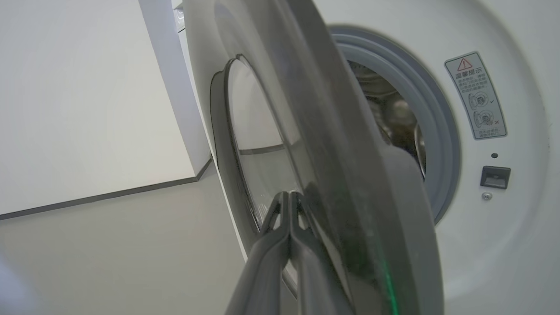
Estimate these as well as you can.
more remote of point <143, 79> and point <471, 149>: point <143, 79>
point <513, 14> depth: 15.9 centimetres
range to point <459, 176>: 23.8 centimetres
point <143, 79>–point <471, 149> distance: 139.5 centimetres
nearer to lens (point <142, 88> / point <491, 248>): point <491, 248>
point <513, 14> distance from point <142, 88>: 142.4 centimetres
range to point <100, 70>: 119.9 centimetres
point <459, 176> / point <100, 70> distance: 154.5 centimetres
